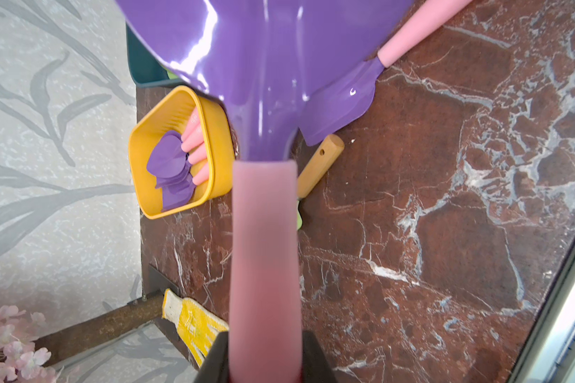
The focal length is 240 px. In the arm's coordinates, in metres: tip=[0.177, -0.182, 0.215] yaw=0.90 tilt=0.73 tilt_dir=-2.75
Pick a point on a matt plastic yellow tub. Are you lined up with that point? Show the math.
Matt plastic yellow tub: pixel (167, 117)
Going straight down, the gripper lands at: (385, 236)
Gap right in the image ≈ -0.351 m
Gap up in the image ≈ 0.156 m
Image right, in the arm's axes = (cos(yaw), sin(yaw)) = (cos(0.90), sin(0.90)) = (0.622, 0.783)
Image up, in the arm's axes = (-sin(yaw), cos(yaw)) = (-0.783, 0.622)
Move = gap right * image right + gap up * image up = -0.351 * (0.622, 0.783) + 0.156 * (-0.783, 0.622) = (-0.340, -0.178) m
Target = tip + move = (0.177, -0.182) + (-0.340, -0.178) = (-0.163, -0.360) m
Length of the move = sqrt((-0.340)^2 + (-0.178)^2) = 0.384 m
Lined up (within 0.02 m)? 0.384 >= 0.02, so no
